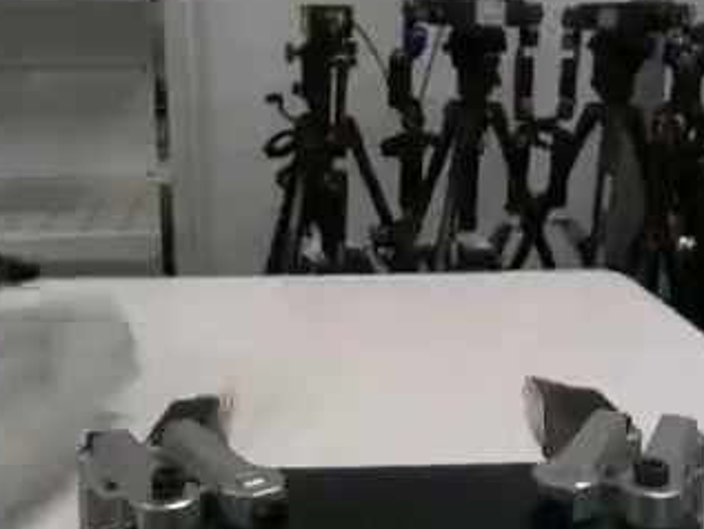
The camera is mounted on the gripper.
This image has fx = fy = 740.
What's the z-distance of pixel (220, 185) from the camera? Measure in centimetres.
163.0 centimetres

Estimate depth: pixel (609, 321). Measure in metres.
0.635 metres

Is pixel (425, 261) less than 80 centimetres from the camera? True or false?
false

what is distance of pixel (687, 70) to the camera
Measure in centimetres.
119.5 centimetres

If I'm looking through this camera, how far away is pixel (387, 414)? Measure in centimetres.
48.1 centimetres

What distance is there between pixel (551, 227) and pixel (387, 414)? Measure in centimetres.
104.8 centimetres

